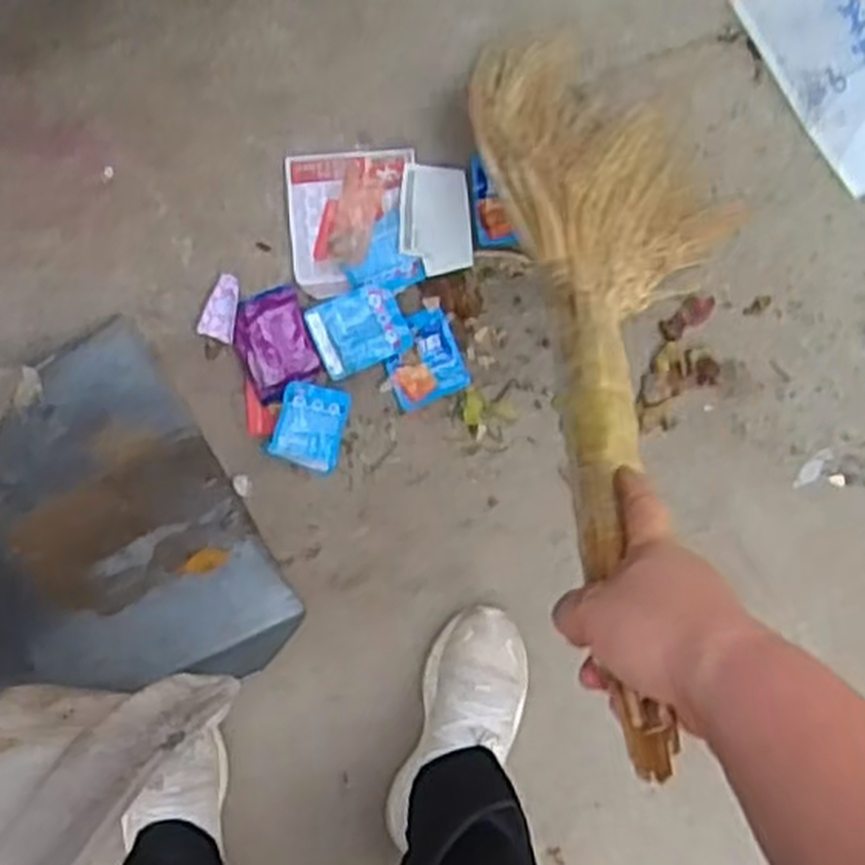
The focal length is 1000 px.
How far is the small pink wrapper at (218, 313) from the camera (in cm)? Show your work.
Edge pixels: (224, 273), (214, 340)
Physical size: about 6.1 cm
Size in the image = sqrt((224 - 214)^2 + (340 - 273)^2) = 68 px
Depth = focal length * physical size / size in the image = 1000 * 6.1 / 68 = 89.7 cm
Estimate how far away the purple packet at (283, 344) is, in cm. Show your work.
Edge pixels: (241, 301), (278, 399)
Physical size: about 9.5 cm
Size in the image = sqrt((278 - 241)^2 + (399 - 301)^2) = 105 px
Depth = focal length * physical size / size in the image = 1000 * 9.5 / 105 = 90.5 cm
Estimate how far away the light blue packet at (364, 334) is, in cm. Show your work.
Edge pixels: (314, 346), (400, 309)
Physical size: about 8.6 cm
Size in the image = sqrt((400 - 314)^2 + (346 - 309)^2) = 94 px
Depth = focal length * physical size / size in the image = 1000 * 8.6 / 94 = 91.5 cm
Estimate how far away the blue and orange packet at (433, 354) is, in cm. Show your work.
Edge pixels: (408, 315), (443, 398)
Physical size: about 8.3 cm
Size in the image = sqrt((443 - 408)^2 + (398 - 315)^2) = 90 px
Depth = focal length * physical size / size in the image = 1000 * 8.3 / 90 = 92.2 cm
